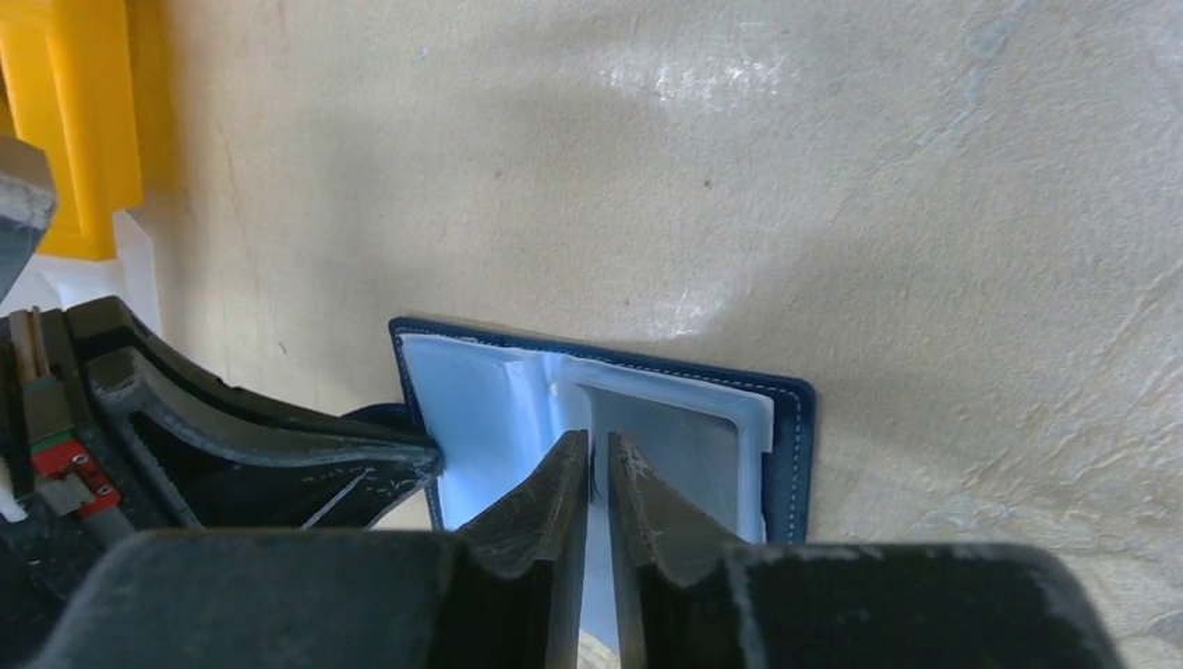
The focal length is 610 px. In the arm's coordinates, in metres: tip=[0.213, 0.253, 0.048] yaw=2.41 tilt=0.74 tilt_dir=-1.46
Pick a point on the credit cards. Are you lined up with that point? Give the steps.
Credit cards: pixel (668, 449)
Going straight down, the gripper lands at: (660, 402)
Error right in the picture: about 0.003 m
Error up in the picture: about -0.014 m
Picture right, in the arm's axes = (cos(yaw), sin(yaw)) = (cos(2.41), sin(2.41)) = (-0.744, 0.668)
Picture up, in the arm's axes = (-sin(yaw), cos(yaw)) = (-0.668, -0.744)
Move = error right * picture right + error up * picture up = 0.003 * (-0.744, 0.668) + (-0.014) * (-0.668, -0.744) = (0.007, 0.012) m
Target = tip + move = (0.213, 0.253) + (0.007, 0.012) = (0.220, 0.265) m
Distance to move = sqrt(0.007^2 + 0.012^2) = 0.014 m
Lined up (within 0.02 m)? 0.014 < 0.02, so yes
